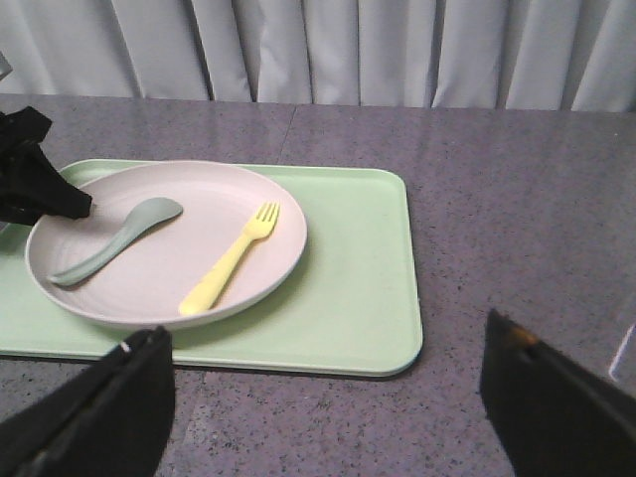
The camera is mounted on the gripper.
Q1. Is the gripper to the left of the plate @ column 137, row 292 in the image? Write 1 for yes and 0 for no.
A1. 0

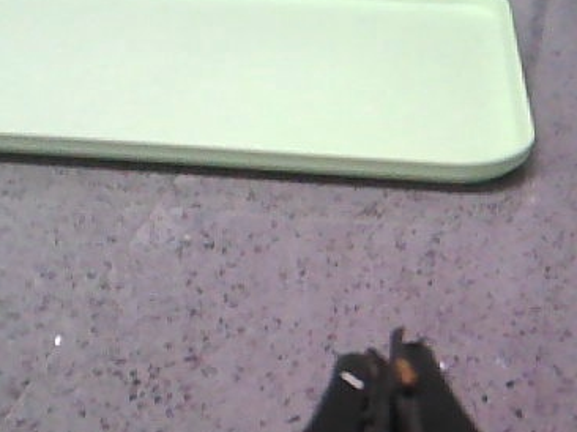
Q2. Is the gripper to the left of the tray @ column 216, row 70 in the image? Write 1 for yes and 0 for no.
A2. 0

